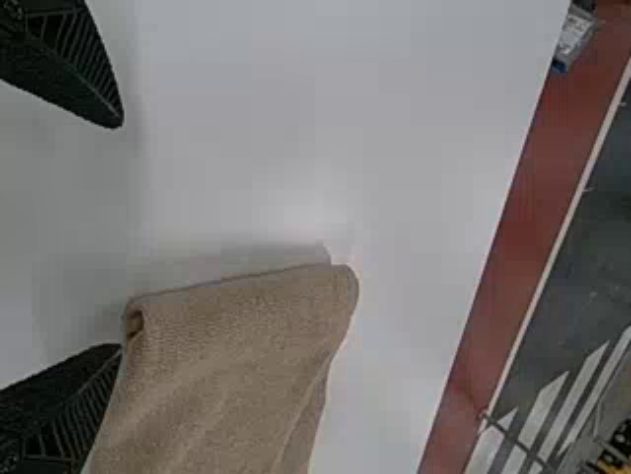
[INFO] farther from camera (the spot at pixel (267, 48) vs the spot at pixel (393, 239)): The spot at pixel (393, 239)
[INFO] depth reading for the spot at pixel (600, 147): 101.0 inches
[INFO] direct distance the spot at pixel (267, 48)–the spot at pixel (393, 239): 7.6 inches
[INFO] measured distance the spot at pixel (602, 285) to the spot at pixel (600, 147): 66.3 inches
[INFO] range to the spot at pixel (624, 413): 266.9 inches
